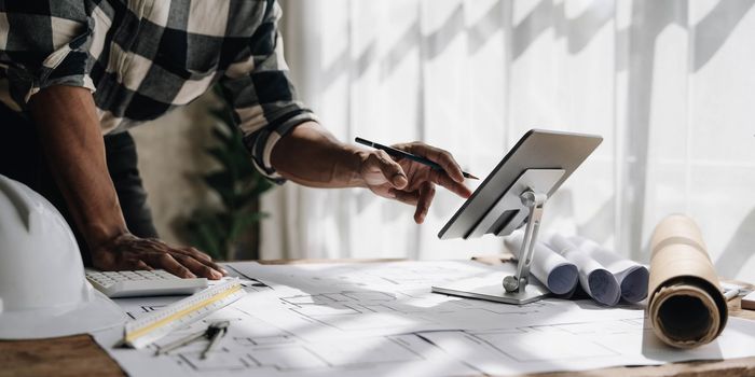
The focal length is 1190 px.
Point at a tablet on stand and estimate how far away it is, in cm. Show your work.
Position in the image: (517, 207)
Opposite edges: (471, 297), (558, 131)
Apparent size = √((558 - 471)² + (297 - 131)²) = 187 px
Real size ≈ 24.0 cm
Distance = focal length · real size / apparent size = 1190 · 24.0 / 187 = 152.7 cm
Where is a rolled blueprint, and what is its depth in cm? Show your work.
Position in the image: (684, 285)
Opposite edges: (673, 214), (692, 346)
Apparent size = √((692 - 673)² + (346 - 214)²) = 133 px
Real size ≈ 14.7 cm
Distance = focal length · real size / apparent size = 1190 · 14.7 / 133 = 131.5 cm
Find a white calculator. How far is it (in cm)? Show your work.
Position in the image: (142, 283)
Opposite edges: (86, 279), (206, 285)
Apparent size = √((206 - 86)² + (285 - 279)²) = 120 px
Real size ≈ 14.5 cm
Distance = focal length · real size / apparent size = 1190 · 14.5 / 120 = 143.8 cm
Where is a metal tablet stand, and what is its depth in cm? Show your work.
Position in the image: (503, 225)
Opposite edges: (490, 299), (538, 169)
Apparent size = √((538 - 490)² + (299 - 169)²) = 139 px
Real size ≈ 18.0 cm
Distance = focal length · real size / apparent size = 1190 · 18.0 / 139 = 154.1 cm
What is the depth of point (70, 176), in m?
1.612
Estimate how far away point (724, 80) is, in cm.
208.0
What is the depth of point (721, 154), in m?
2.091
